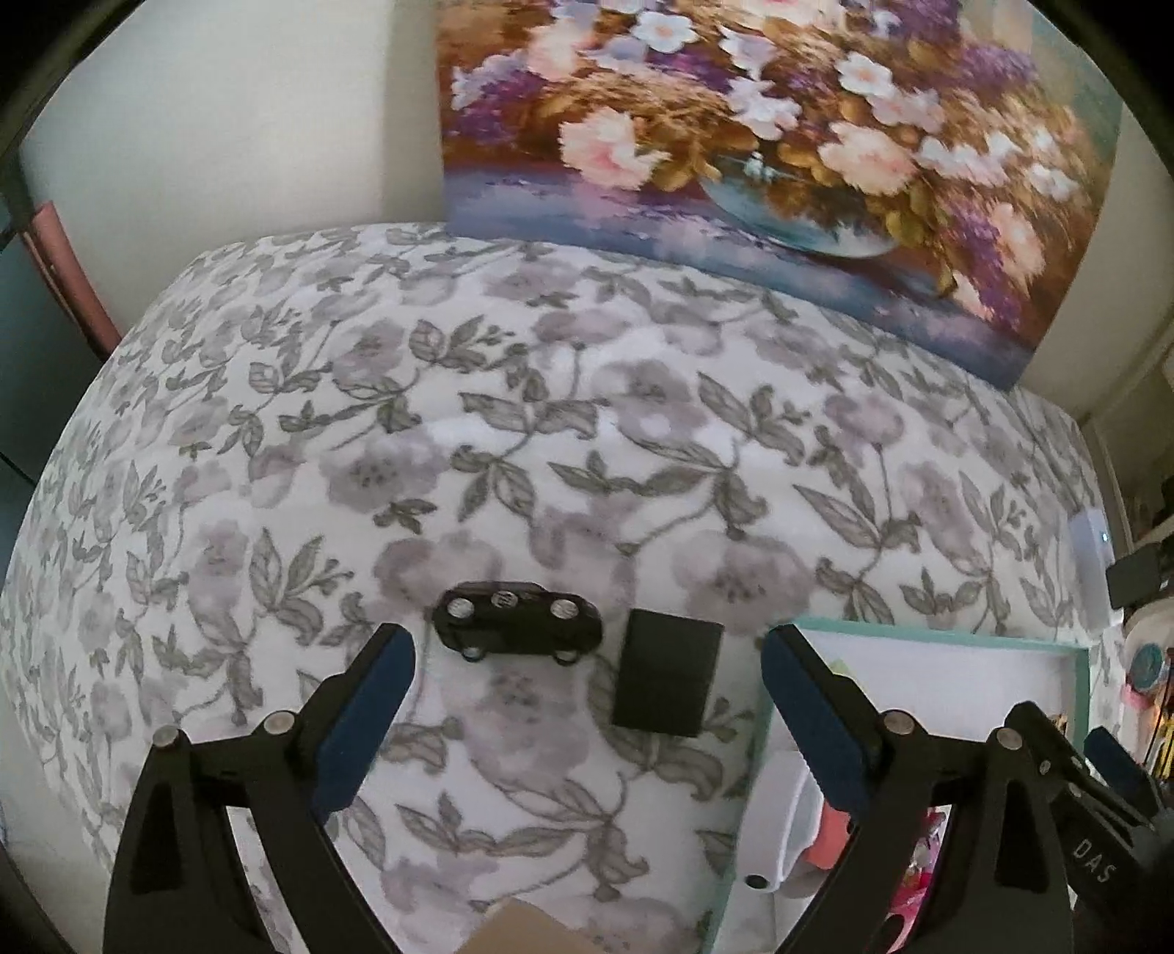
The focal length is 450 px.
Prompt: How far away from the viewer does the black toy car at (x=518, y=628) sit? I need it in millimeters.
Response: Estimated at 179 millimeters.

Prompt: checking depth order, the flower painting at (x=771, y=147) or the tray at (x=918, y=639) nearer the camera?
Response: The closer one is the tray.

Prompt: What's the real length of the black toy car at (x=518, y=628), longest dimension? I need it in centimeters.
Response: I'd guess 7.4 centimeters.

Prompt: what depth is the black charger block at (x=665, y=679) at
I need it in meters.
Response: I'd estimate 0.170 meters.

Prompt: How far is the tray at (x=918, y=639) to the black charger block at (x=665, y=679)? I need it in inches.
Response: About 5.4 inches apart.

